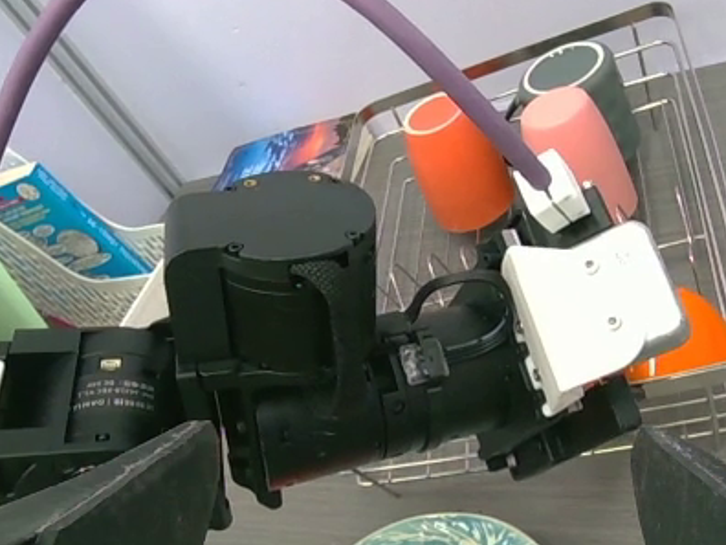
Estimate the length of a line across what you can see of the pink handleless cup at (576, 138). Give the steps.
Actual size: about 11.2 cm
Opposite edges: (535, 97), (637, 199)
Apparent size = sqrt((637 - 535)^2 + (199 - 97)^2) = 144 px
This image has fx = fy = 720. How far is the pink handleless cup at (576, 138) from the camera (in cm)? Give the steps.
Depth = focal length * actual size / apparent size = 720 * 11.2 / 144 = 56.0 cm
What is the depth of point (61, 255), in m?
0.803
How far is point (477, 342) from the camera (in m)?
0.291
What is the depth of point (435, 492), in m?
0.535
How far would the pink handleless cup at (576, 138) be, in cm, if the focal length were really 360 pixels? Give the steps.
Depth = focal length * actual size / apparent size = 360 * 11.2 / 144 = 28.0 cm
